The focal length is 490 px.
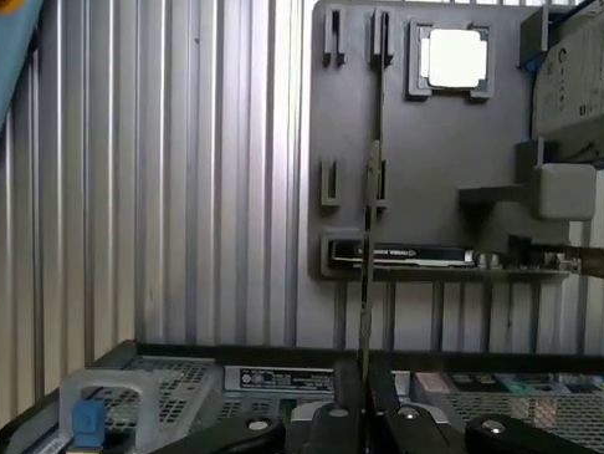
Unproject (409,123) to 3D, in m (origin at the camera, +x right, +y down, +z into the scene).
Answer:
(0.083, -0.080, 0.376)

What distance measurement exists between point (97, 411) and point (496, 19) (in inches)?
14.87

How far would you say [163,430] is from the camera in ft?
0.870

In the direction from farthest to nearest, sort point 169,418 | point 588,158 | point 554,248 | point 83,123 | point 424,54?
point 83,123 → point 424,54 → point 554,248 → point 588,158 → point 169,418

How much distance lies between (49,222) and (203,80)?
6.44 inches

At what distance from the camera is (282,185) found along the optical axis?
0.386 meters

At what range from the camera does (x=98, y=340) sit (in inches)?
15.31

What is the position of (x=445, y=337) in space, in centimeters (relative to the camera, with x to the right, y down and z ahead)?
(11.6, 8.9, 38.9)

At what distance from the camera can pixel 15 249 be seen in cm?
38.9

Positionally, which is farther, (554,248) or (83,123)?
(83,123)

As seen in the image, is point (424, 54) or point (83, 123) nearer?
point (424, 54)

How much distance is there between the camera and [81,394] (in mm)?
259

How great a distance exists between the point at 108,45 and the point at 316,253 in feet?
0.748

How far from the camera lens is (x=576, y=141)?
31.3 centimetres

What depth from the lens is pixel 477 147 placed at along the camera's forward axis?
377mm

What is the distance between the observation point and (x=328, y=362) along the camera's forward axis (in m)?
0.377

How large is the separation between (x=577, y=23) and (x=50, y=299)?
1.411 ft

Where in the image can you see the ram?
[372, 168]
